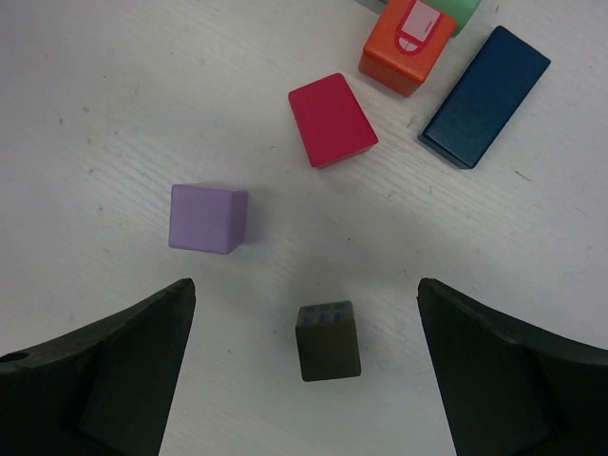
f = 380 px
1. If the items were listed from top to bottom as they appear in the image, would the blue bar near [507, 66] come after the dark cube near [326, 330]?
no
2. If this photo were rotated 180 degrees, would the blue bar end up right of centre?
no
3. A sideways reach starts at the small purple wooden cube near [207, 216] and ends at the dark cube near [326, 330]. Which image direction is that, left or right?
right
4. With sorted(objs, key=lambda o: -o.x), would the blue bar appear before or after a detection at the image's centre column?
before
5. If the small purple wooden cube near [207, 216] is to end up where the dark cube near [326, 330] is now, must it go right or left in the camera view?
right
